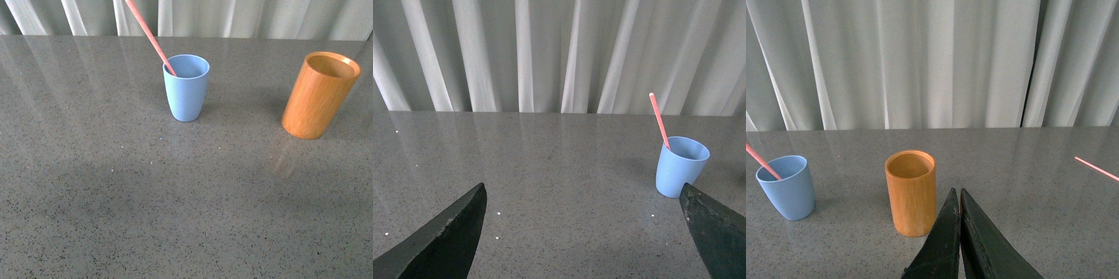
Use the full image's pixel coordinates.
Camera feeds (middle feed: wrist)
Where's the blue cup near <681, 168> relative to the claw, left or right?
right
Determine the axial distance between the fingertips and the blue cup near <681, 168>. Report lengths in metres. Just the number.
0.241
